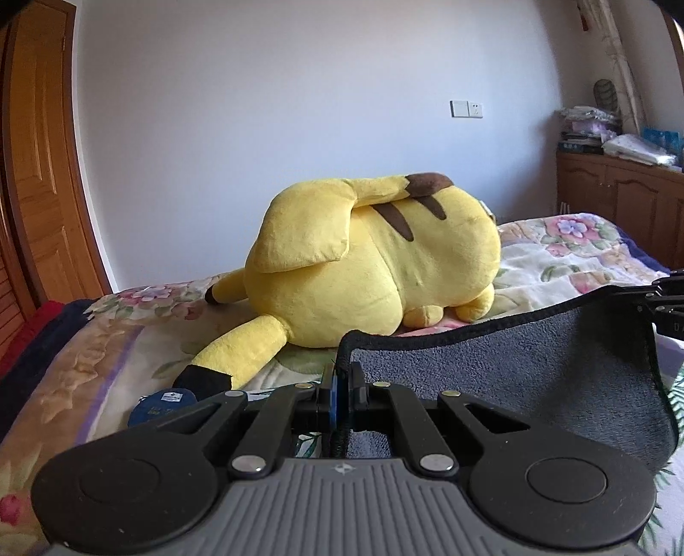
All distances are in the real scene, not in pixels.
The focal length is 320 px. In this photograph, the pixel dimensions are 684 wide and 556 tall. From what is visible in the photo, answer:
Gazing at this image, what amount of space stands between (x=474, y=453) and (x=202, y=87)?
62.38 inches

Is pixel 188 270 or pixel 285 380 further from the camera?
pixel 188 270

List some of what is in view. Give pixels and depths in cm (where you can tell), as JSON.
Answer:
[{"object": "big yellow plush toy", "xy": [376, 265], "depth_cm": 42.1}, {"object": "wooden cabinet", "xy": [620, 196]}, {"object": "grey towel", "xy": [513, 368]}, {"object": "blue round container", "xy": [163, 406]}]

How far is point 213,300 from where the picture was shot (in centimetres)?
58.4

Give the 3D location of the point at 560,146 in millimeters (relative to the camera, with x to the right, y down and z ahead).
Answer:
(1207, -841, 1339)

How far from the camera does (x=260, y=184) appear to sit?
4.415ft

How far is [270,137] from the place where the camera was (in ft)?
4.13

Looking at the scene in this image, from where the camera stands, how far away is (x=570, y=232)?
0.70 metres

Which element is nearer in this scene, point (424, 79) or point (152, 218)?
point (424, 79)

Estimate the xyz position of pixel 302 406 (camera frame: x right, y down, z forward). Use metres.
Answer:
(-0.013, 0.035, 0.095)

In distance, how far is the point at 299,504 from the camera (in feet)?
0.16

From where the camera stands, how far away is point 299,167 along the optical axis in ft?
4.37

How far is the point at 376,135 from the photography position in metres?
1.31

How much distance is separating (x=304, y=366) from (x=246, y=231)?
1.18 m

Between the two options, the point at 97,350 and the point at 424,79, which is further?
the point at 424,79

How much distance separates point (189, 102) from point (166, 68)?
9.69 inches

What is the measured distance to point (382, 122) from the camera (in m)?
1.28

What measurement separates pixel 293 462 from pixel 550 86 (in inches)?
80.08
